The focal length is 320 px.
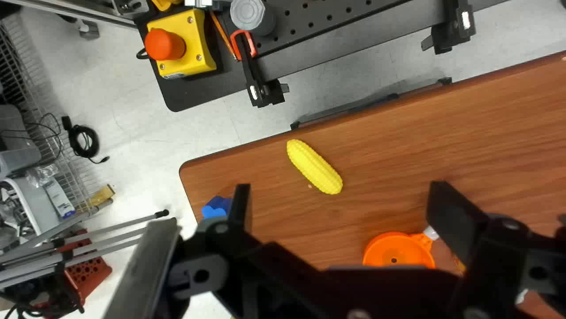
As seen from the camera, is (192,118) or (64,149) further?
(64,149)

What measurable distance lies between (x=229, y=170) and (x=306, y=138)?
0.12m

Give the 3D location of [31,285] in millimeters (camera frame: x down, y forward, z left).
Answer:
(507, 1319, 1025)

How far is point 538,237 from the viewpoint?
4.63 inches

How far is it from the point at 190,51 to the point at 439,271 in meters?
0.43

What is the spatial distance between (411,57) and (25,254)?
141.6 cm

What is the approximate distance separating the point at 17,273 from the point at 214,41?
0.97 meters

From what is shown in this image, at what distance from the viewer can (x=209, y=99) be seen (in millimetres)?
512

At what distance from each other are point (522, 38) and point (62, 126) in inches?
70.66

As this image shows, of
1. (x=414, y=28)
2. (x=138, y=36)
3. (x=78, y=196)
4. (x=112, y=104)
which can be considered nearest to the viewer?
(x=414, y=28)

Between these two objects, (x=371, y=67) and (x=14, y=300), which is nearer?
(x=371, y=67)

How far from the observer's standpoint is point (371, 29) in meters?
0.43

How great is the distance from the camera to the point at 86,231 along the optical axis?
1.59 metres

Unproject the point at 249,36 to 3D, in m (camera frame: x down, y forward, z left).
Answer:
(-0.168, 0.441, 0.047)

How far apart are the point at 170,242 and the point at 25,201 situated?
1532 mm

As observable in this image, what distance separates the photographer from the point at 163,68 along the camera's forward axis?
18.29 inches

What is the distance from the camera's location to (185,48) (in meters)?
0.45

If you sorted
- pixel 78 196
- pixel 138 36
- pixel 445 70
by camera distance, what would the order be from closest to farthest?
1. pixel 445 70
2. pixel 138 36
3. pixel 78 196

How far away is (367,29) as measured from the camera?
0.43 meters

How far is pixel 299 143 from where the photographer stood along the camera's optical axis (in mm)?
422

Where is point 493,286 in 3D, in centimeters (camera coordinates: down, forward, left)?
(3.0, 7.8, -5.1)

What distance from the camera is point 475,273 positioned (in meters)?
0.08

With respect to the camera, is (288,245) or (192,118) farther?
(192,118)
